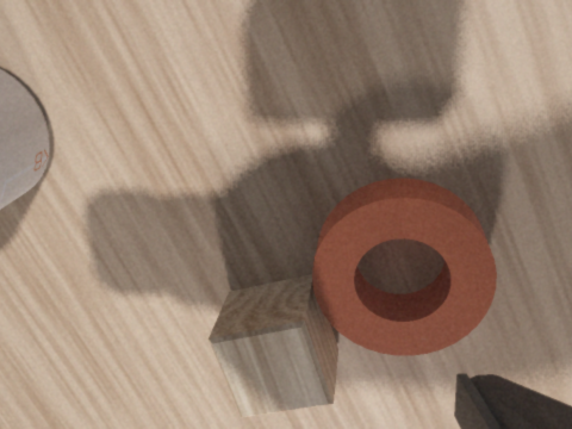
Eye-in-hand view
### What is the depth value of the cube at (275,348)? Use a full sentence.
Seen from the camera, the cube at (275,348) lies at a depth of 0.20 m.

### distance camera the spot at pixel (557,185)
Use a full sentence.
From the lens, the spot at pixel (557,185) is about 0.20 m away.

### Check whether the distance from the camera to the spot at pixel (36,18) is below 0.3 m. (yes/no)
Yes.

### Could you estimate how far the spot at pixel (163,53) is from the camera? Use a full sentence.
The spot at pixel (163,53) appears at a camera distance of 0.20 m.

### Is the separation between the spot at pixel (330,274) and the camera under 0.1 m? (yes/no)
No.

